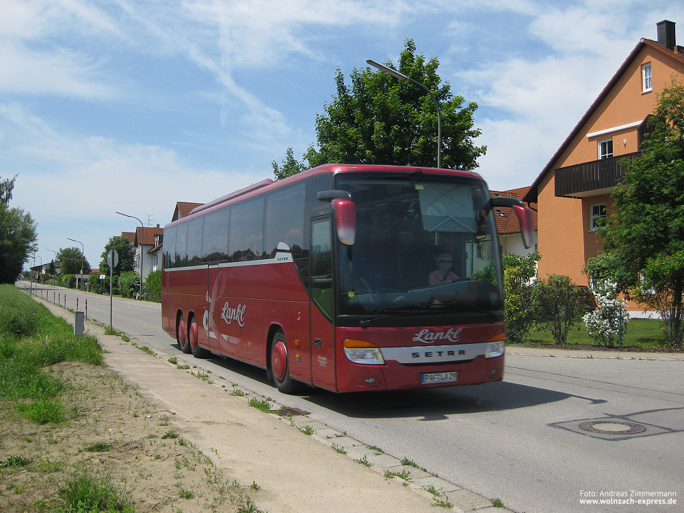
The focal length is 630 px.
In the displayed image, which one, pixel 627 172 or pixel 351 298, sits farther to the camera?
pixel 627 172

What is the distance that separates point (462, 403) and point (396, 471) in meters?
3.67

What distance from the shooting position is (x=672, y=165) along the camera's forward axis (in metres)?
16.8

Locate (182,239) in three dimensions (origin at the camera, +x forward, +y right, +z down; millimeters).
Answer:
(16484, -4162, -456)

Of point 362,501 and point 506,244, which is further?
point 506,244

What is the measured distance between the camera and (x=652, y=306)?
17.0m

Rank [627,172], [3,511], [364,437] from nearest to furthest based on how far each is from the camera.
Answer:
[3,511], [364,437], [627,172]

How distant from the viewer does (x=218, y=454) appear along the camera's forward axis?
5.84 meters

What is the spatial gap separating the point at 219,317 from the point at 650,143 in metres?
12.7

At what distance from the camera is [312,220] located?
29.1ft

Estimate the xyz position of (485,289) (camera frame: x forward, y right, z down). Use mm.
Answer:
(8453, 1923, 445)

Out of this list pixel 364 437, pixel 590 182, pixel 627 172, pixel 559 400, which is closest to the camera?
pixel 364 437

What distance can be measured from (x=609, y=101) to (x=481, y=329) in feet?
86.0

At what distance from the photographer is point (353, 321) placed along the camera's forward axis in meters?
7.87

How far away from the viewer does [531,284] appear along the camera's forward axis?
60.5 ft

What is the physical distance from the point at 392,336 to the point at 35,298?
2059 inches

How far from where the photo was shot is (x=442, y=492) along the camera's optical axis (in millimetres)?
5098

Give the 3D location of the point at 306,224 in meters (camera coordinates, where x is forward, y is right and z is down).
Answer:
(9.09, -0.52, -0.46)

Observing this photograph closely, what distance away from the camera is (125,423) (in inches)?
274

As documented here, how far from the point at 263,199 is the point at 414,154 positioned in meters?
14.9

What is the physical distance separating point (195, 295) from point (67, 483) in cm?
1061

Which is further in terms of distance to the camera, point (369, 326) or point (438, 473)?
point (369, 326)

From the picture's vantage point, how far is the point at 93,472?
505 centimetres
